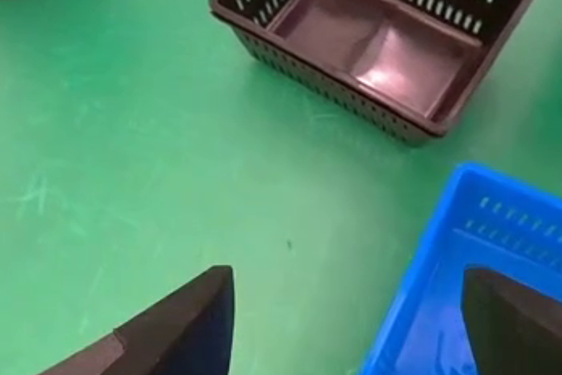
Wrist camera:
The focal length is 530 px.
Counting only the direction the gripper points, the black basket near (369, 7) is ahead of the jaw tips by 11.2in.
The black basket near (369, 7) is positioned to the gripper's right.
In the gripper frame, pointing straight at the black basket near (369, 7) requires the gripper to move up.
